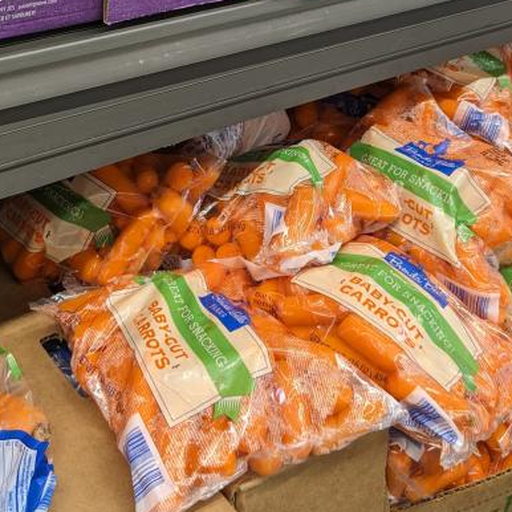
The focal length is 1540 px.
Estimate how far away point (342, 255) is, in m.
1.130
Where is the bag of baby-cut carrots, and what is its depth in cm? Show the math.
Position in the image: (406, 342)
Opposite edges: (305, 271), (510, 414)
Apparent span = √((510 − 305)² + (414 − 271)²) = 250 px
Physical span ≈ 17.6 cm
Depth = focal length × physical span / apparent span = 1540 × 17.6 / 250 = 108.4 cm
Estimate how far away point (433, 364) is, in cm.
106.6
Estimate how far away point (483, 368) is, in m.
1.091
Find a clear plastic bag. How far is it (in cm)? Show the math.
Position in the image: (106, 218)
Opposite edges: (3, 252), (215, 181)
Apparent span = √((215 − 3)² + (252 − 181)²) = 224 px
Physical span ≈ 16.8 cm
Depth = focal length × physical span / apparent span = 1540 × 16.8 / 224 = 115.5 cm
